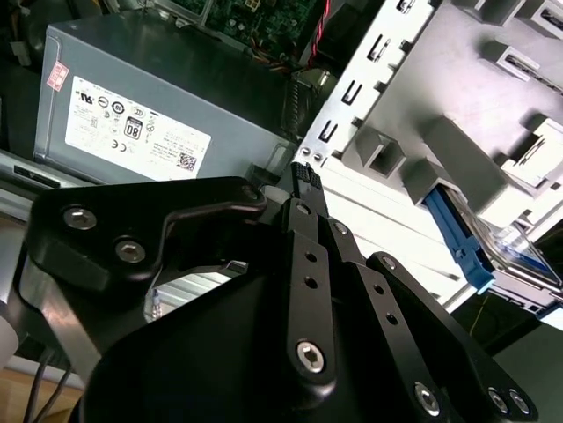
1. Find the distance between the power supply located at [132, 124] and the disk located at [466, 249]. Say it as you would aloud.
Twenty-five centimetres
2. how far away is the power supply located at [132, 124] from the camera in this shot
Say it as you would aloud.
Twenty centimetres
3. Judging from the image, how far is pixel [515, 38] from the grey fixture located at [457, 140]? Say it as you would aloud.
Ten centimetres
4. How much farther than pixel [85, 212] is the grey fixture located at [457, 140] from the camera? Say it as you would aloud.
Twenty-three centimetres
5. Range to the disk located at [466, 249]? Say it as you would aloud.
Twenty-seven centimetres
